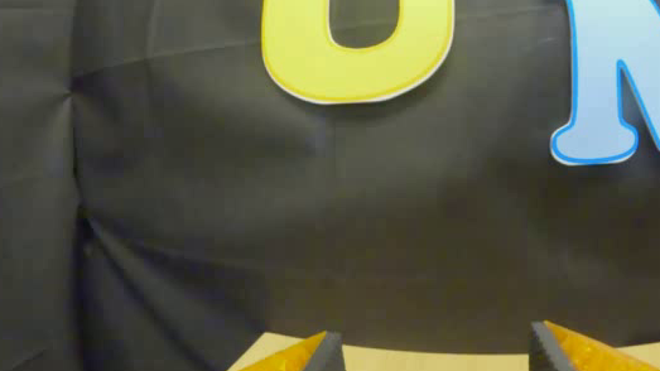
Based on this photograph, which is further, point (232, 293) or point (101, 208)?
point (101, 208)

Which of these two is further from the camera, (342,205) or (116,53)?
(116,53)

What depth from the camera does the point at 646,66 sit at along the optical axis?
0.399m

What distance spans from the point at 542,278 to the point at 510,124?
0.870 ft

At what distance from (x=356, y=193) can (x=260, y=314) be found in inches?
12.87

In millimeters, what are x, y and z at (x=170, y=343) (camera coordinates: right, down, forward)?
(-384, 407, 817)

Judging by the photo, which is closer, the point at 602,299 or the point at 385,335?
the point at 602,299

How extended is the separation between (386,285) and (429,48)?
40.7 centimetres

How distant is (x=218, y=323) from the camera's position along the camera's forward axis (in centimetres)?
74.6

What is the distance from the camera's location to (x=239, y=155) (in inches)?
25.52

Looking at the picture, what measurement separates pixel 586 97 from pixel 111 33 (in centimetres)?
90.3

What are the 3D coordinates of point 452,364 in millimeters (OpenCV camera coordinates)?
(183, 340, 586)

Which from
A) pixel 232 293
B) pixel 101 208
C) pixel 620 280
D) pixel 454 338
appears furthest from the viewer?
pixel 101 208

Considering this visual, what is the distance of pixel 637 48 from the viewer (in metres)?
0.399

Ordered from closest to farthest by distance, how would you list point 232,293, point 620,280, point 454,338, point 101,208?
point 620,280, point 454,338, point 232,293, point 101,208

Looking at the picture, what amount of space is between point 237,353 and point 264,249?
29.5 centimetres

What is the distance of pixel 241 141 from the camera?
64.3cm

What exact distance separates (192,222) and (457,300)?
0.477 meters

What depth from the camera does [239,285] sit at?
2.306 feet

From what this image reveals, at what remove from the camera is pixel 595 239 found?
0.476m

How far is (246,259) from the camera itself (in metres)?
0.682

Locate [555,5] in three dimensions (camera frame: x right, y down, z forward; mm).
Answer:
(303, -287, 444)

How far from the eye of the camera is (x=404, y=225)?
0.576 metres
